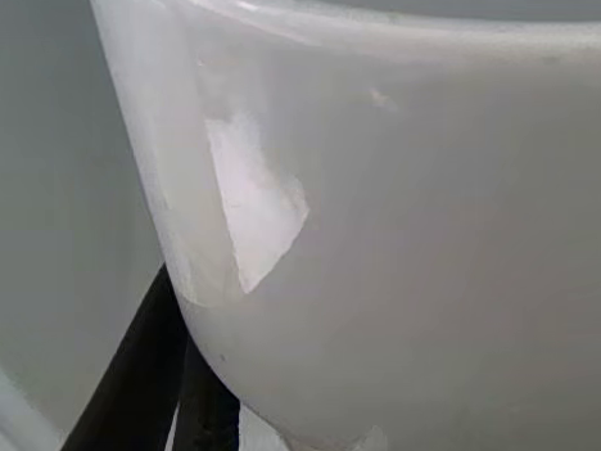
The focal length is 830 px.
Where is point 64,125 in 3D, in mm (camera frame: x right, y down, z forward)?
(-65, -28, 242)

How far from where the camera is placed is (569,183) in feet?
0.17

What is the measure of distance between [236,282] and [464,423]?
0.077 ft

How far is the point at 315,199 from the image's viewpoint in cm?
6.1

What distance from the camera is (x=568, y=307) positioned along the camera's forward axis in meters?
0.06

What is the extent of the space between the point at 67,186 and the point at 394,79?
200mm

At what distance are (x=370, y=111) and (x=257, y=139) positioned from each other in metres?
0.01

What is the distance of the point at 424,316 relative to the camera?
0.06m

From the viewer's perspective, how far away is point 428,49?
0.05 metres

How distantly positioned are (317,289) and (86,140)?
0.20 meters

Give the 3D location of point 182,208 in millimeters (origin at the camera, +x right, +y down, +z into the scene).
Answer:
(-10, -1, 74)

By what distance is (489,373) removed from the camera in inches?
2.57

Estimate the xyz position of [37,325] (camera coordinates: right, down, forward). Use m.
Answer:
(-0.066, 0.026, 0.218)

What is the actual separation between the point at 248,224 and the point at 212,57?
0.047ft

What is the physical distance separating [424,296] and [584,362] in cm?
1.5

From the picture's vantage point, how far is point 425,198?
0.185 feet

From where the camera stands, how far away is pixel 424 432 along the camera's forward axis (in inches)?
2.85

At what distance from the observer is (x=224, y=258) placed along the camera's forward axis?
0.238 feet
